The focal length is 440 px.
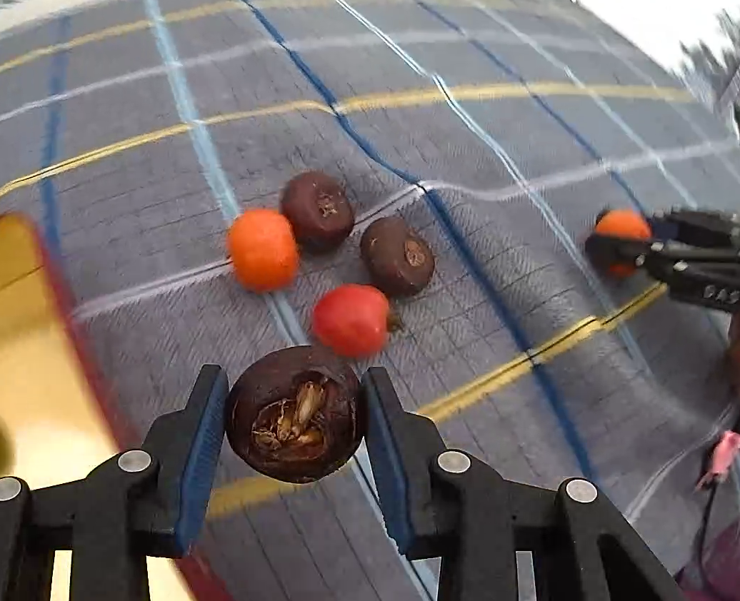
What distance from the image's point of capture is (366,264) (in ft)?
0.675

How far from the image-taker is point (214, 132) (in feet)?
0.841

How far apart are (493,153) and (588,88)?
0.233 m

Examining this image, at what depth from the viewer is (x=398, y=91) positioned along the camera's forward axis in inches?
12.82

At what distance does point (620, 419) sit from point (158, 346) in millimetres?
229

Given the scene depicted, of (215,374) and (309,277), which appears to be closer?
(215,374)

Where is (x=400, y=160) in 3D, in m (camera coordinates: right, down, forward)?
(0.022, -0.092, 0.280)

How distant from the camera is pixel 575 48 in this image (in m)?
0.480

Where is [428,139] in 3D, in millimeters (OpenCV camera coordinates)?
(45, -113, 298)

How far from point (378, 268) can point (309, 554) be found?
0.129 meters

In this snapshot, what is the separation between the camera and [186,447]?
0.256 feet

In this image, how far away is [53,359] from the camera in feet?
0.557

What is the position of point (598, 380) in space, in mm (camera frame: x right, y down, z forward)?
(116, 41, 197)

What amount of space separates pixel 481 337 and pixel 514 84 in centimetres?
28.4

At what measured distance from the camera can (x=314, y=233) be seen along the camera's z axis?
211 millimetres

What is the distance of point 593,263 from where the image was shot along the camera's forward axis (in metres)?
0.269

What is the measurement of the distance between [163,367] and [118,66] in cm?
28.5

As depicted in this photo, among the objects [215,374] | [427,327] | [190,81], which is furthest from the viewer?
[190,81]

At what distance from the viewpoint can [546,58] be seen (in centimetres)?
43.3

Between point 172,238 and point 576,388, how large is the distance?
0.227 metres

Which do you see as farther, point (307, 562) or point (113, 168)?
point (113, 168)

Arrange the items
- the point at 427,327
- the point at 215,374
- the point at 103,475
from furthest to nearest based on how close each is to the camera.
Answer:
the point at 427,327
the point at 215,374
the point at 103,475

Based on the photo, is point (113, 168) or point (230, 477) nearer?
point (230, 477)
